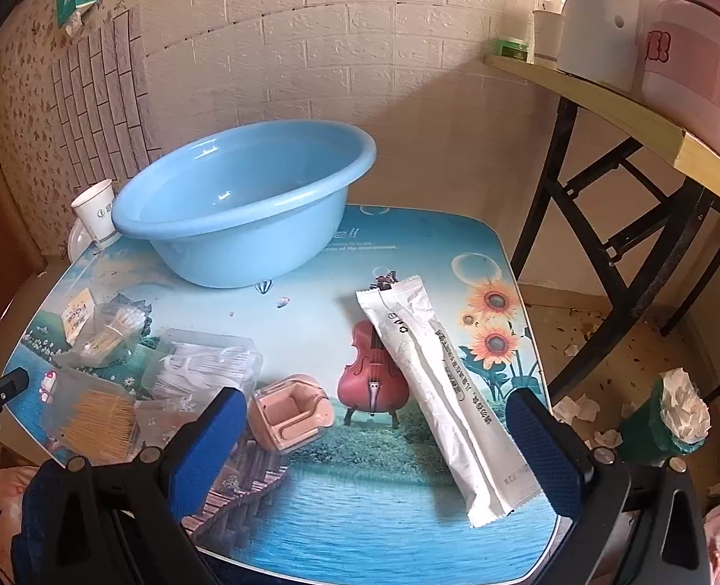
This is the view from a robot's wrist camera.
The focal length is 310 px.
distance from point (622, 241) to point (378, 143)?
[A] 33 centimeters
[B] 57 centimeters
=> [B] 57 centimeters
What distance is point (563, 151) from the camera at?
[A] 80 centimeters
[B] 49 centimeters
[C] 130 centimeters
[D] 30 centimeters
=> [B] 49 centimeters
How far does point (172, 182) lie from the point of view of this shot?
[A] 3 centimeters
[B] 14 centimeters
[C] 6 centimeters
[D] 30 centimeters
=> [D] 30 centimeters
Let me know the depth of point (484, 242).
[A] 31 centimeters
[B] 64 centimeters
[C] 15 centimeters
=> [A] 31 centimeters
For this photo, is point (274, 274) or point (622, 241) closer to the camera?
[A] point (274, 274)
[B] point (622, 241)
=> [A] point (274, 274)
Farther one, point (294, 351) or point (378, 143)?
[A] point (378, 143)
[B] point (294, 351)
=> [A] point (378, 143)
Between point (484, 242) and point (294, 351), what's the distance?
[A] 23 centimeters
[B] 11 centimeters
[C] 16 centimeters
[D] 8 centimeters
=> [A] 23 centimeters
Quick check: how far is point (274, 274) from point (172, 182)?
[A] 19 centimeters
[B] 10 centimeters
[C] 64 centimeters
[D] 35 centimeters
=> [A] 19 centimeters
